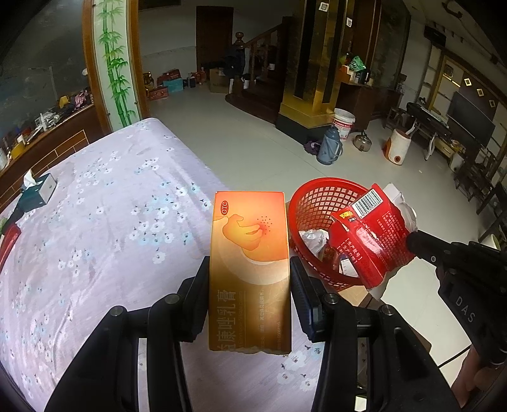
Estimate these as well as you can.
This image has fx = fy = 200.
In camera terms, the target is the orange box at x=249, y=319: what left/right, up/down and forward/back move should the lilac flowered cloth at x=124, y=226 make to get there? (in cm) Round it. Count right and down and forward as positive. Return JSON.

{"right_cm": 22, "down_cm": 3, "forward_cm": -20}

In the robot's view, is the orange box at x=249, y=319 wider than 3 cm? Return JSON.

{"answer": true}

